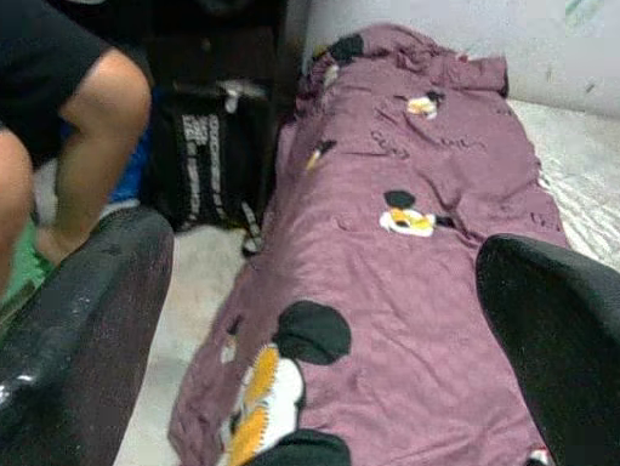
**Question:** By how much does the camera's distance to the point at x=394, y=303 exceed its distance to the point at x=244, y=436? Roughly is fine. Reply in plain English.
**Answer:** Approximately 12 centimetres.

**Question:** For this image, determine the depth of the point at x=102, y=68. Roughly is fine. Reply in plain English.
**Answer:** That's 75 centimetres.

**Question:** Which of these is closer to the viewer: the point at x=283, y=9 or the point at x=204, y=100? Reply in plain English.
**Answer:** The point at x=283, y=9 sits closer.

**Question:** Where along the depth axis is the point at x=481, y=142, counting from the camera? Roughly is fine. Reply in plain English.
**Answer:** Somewhere near 103 centimetres.

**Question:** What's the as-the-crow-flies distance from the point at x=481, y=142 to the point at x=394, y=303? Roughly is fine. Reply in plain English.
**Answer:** Somewhere around 55 centimetres.

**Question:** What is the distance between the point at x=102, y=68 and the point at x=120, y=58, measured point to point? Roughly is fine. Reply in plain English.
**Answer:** approx 4 centimetres

